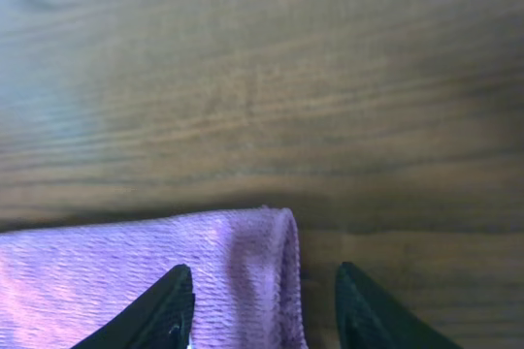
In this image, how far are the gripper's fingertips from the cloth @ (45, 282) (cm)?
About 10.7 cm.

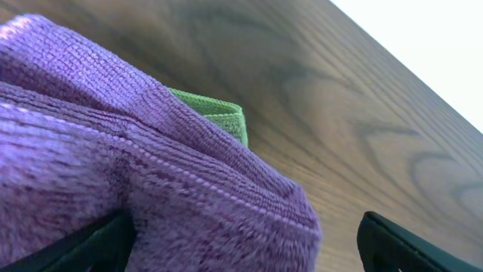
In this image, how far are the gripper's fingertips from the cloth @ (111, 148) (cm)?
About 5.7 cm.

